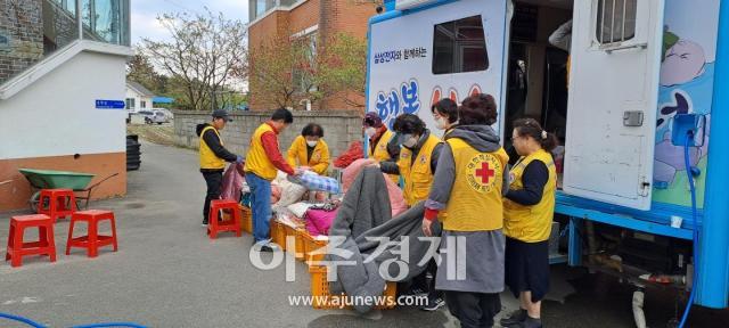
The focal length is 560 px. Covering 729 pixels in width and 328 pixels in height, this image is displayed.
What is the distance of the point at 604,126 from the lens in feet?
12.5

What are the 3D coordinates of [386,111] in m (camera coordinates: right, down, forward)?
(0.25, -0.61, 6.48)

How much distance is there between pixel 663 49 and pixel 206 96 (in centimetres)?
2175

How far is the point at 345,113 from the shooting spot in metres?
11.4

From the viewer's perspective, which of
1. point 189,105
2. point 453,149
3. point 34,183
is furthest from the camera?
point 189,105

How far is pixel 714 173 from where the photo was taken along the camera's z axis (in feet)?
10.8

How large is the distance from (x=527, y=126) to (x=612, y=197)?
719mm

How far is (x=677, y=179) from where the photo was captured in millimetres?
3514

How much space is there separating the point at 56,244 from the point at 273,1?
1626 cm

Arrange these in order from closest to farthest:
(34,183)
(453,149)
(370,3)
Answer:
(453,149) → (34,183) → (370,3)

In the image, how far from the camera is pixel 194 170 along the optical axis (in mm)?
14789

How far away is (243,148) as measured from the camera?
17.0 m

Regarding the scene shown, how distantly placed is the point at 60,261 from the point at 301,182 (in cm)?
266

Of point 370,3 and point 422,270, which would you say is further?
point 370,3

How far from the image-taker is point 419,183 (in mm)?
4531

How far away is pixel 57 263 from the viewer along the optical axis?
19.3 ft

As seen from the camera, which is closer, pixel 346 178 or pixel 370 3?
pixel 346 178

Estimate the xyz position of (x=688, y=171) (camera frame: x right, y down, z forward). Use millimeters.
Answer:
(1943, 44, 3387)

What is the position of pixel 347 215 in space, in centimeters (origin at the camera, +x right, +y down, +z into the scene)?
(-13, 42, 460)

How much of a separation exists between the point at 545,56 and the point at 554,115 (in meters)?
0.65

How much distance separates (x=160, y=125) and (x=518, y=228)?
1667 inches

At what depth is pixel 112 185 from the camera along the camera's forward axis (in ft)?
33.7

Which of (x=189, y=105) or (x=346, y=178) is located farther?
(x=189, y=105)
